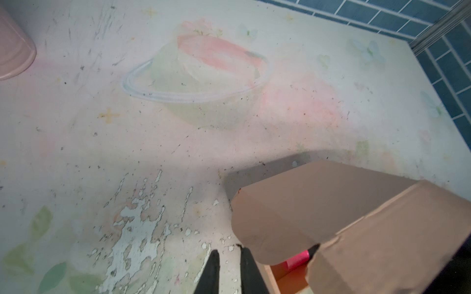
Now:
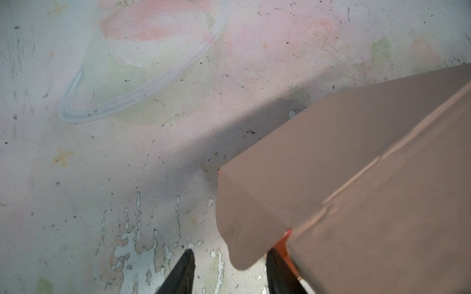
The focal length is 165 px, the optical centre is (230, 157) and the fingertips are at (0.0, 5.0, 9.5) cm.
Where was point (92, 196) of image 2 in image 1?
[121, 156]
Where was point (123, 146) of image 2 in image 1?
[162, 129]
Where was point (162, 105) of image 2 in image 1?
[203, 114]
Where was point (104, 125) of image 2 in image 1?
[152, 107]
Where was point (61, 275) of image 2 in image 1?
[65, 211]
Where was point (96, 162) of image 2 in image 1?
[135, 131]
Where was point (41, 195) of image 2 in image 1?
[76, 137]
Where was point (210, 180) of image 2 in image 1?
[220, 185]
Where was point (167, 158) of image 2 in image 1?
[193, 154]
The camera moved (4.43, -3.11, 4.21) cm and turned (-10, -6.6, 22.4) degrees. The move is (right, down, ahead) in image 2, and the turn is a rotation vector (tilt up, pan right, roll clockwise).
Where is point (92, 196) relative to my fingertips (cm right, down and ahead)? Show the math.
In image 1: (121, 156)
Lens distortion: small
Without the rotation = (121, 156) rotated by (10, 6.6, -22.4) degrees = (148, 164)
Parallax in x = 148 − 92 = 56 px
Pixels from centre = 148 − 230 = -82 px
Depth = (focal length × move right − pixels from centre × move ahead) / parallax = (165 × 4.43 − (-82) × 4.21) / 56 = (730.95 − (-345.22)) / 56 = 1076.17 / 56 = 19.2 cm
Right of the camera ≈ -16.0 cm
Down from the camera ≈ 4.2 cm
Offset = (right, down, depth) − fingertips = (-16.0, 4.2, 19.2) − (0.0, 5.0, 9.5) = (-16.0, -0.8, 9.7) cm
If I closed now, would that point be between the fingertips? no
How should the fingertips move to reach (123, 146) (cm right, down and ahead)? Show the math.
In image 1: (162, 129)
Lens distortion: small
Without the rotation = (162, 129) rotated by (10, 6.6, -22.4) degrees = (170, 125)
Parallax in x = 170 − 123 = 47 px
Pixels from centre = 170 − 230 = -60 px
Depth = (focal length × move right − pixels from centre × move ahead) / parallax = (165 × 4.43 − (-60) × 4.21) / 47 = (730.95 − (-252.6)) / 47 = 983.55 / 47 = 20.9 cm
Right of the camera = (x − centre x) × depth / focal length = (123 − 230) × 20.9 / 165 = -13.6 cm
Down from the camera = (y − centre y) × depth / focal length = (146 − 157) × 20.9 / 165 = -1.4 cm
Offset = (right, down, depth) − fingertips = (-13.6, -1.4, 20.9) − (0.0, 5.0, 9.5) = (-13.6, -6.4, 11.4) cm
If I closed now, would that point be between the fingertips? no
